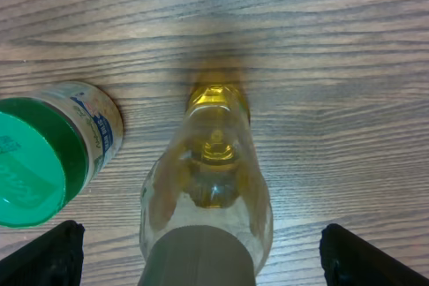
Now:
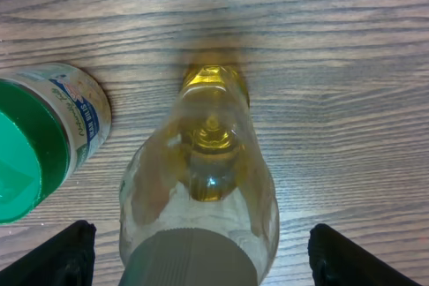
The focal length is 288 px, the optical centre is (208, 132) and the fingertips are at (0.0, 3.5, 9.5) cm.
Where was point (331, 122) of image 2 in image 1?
[326, 135]
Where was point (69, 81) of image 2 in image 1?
[87, 99]
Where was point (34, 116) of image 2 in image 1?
[60, 131]
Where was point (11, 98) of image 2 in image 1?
[40, 115]
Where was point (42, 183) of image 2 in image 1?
[66, 190]
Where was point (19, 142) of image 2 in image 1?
[48, 154]
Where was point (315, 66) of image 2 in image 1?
[310, 84]
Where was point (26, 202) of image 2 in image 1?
[51, 208]
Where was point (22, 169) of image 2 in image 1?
[48, 178]
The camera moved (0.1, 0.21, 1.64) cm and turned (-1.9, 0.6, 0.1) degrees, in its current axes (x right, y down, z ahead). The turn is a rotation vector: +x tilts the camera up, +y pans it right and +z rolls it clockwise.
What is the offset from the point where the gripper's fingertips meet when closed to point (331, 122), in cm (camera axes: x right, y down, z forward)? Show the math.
Same point in image 1: (326, 135)
Lens distortion: small
Without the rotation = (326, 135) rotated by (1.9, -0.6, -0.1) degrees = (323, 125)
Shift in x = 323 - 331 = -8 px, too small to triangulate
Depth by eye ≈ 19.4 cm
Right of the camera = (x - centre x) × depth / focal length = (331 - 208) × 19.4 / 288 = 8.3 cm
Down from the camera = (y - centre y) × depth / focal length = (122 - 132) × 19.4 / 288 = -0.7 cm
Offset = (right, down, depth) - fingertips = (8.3, -0.7, 19.4) - (0.0, 3.5, 9.5) = (8.3, -4.2, 9.9) cm
If I closed now, would that point be between the fingertips? no
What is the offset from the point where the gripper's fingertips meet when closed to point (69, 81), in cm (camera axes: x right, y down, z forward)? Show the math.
Same point in image 1: (87, 99)
Lens distortion: small
Without the rotation = (87, 99) rotated by (1.9, -0.6, -0.1) degrees = (83, 89)
Shift in x = 83 - 69 = 14 px
Pixels from centre = 83 - 208 = -125 px
Depth = (focal length × move right - pixels from centre × move ahead) / shift = (288 × 0.1 - (-125) × 1.64) / 14 = (28.8 - (-205)) / 14 = 233.8 / 14 = 16.7 cm
Right of the camera = (x - centre x) × depth / focal length = (69 - 208) × 16.7 / 288 = -8.1 cm
Down from the camera = (y - centre y) × depth / focal length = (81 - 132) × 16.7 / 288 = -3.0 cm
Offset = (right, down, depth) - fingertips = (-8.1, -3.0, 16.7) - (0.0, 3.5, 9.5) = (-8.1, -6.5, 7.2) cm
If I closed now, would that point be between the fingertips? no
